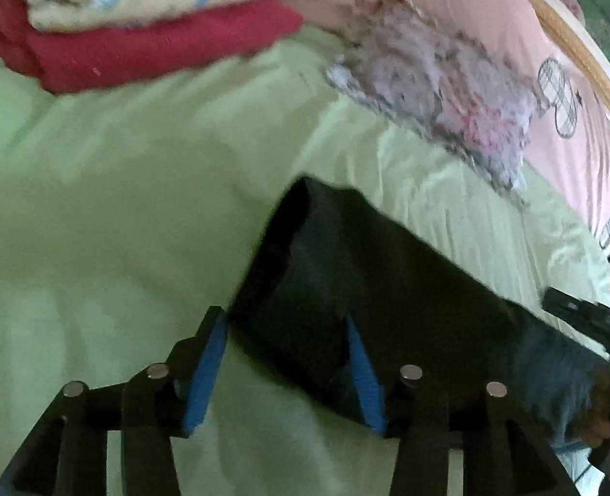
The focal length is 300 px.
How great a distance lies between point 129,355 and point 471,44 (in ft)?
2.138

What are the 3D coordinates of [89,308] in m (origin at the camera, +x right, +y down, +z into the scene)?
(-0.104, 0.031, 0.116)

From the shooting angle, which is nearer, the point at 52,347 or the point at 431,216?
the point at 52,347

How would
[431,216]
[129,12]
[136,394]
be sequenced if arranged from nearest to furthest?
[136,394]
[129,12]
[431,216]

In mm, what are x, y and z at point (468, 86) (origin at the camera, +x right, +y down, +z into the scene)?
(296, -280, 418)

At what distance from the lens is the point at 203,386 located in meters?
0.082

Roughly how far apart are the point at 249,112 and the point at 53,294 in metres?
0.233

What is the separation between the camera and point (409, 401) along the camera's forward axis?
0.230 feet

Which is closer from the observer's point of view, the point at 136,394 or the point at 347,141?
the point at 136,394

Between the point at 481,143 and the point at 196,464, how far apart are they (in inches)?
22.72

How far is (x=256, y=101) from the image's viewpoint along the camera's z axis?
285mm

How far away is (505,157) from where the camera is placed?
462 mm

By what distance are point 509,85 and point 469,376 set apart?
0.551m

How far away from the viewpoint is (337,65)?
441 millimetres

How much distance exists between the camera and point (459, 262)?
0.942ft

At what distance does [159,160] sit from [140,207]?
0.045 m

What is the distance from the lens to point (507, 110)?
430mm

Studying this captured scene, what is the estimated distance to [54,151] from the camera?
0.461 ft

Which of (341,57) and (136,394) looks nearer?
(136,394)

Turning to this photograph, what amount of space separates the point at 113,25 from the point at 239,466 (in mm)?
350

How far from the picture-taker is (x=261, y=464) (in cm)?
11.2

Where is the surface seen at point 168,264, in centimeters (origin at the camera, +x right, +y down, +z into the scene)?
(-7.3, 0.9, 15.0)

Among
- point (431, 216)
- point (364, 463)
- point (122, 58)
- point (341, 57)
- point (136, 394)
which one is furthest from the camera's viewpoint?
point (341, 57)
